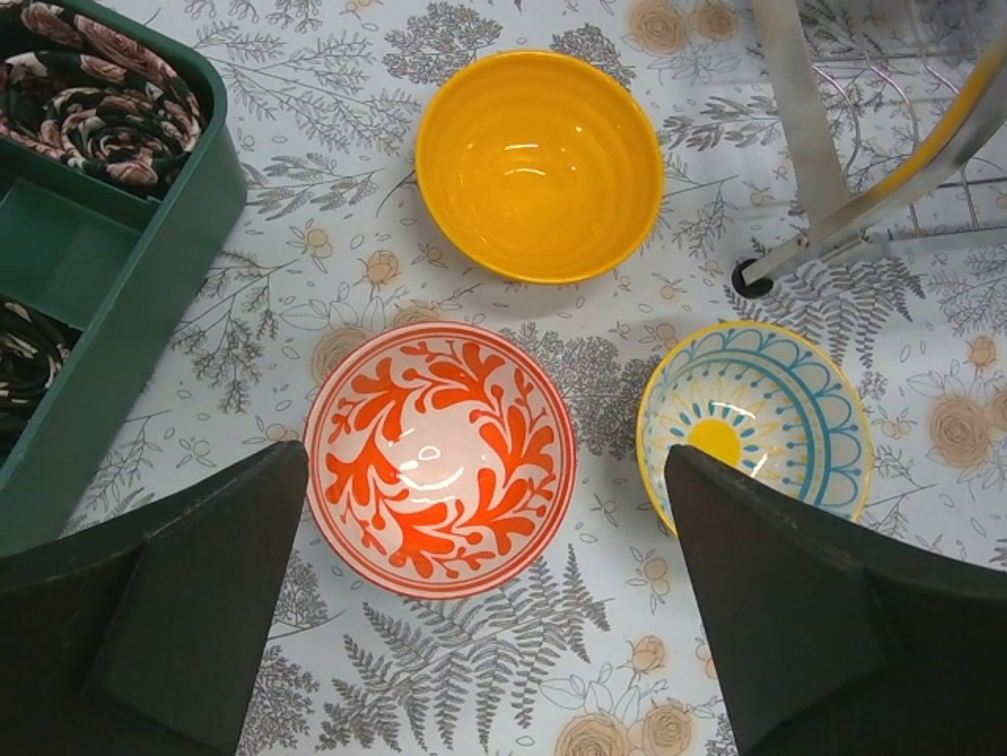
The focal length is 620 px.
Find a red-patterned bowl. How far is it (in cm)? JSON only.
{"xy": [438, 433], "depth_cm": 30.1}
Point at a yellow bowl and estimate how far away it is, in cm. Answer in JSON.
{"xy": [540, 166], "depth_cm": 34.4}
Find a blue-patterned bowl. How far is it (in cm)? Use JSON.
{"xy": [746, 392], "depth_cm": 33.7}
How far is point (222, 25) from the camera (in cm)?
34.8
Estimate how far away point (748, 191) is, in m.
0.378
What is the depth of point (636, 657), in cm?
32.3
